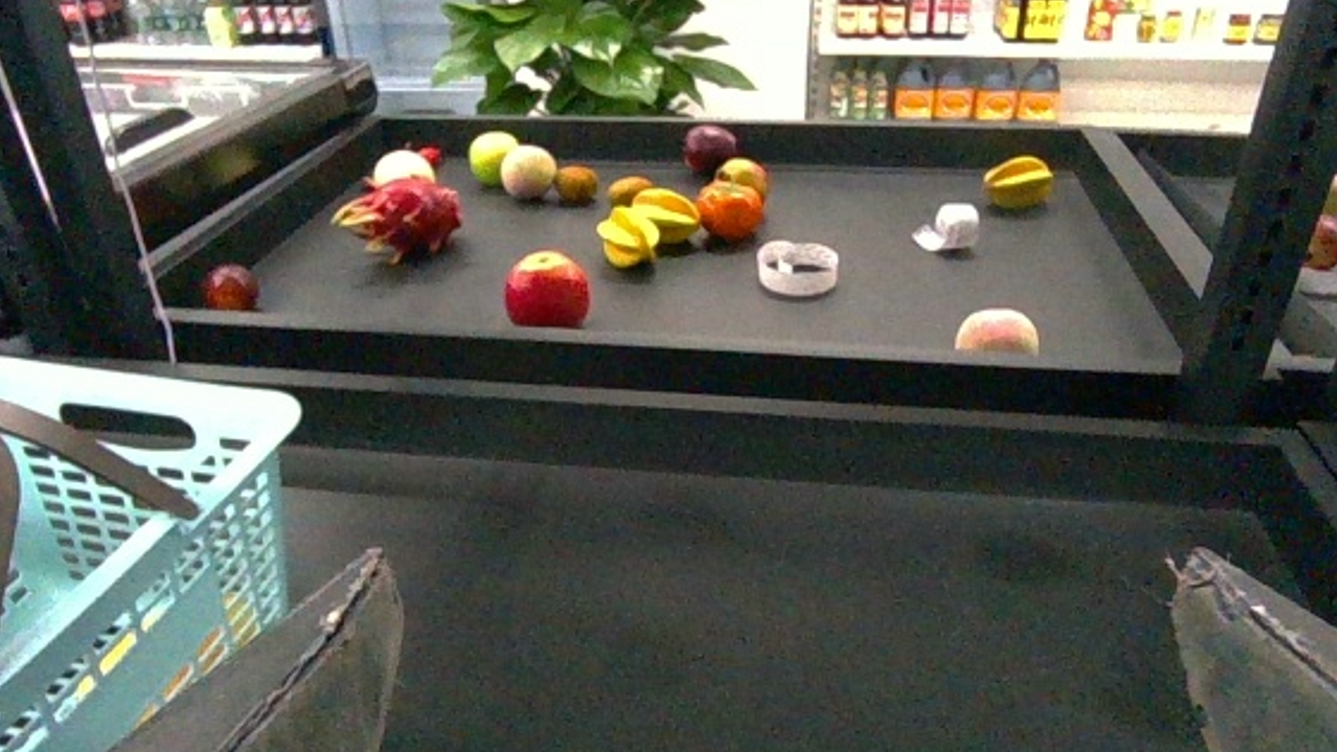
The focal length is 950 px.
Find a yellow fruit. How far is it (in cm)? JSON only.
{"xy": [1018, 182], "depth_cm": 128.1}
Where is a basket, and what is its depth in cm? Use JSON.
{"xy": [127, 598], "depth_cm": 47.9}
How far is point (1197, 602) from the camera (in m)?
0.10
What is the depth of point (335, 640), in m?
0.08
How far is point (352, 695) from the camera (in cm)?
8.7
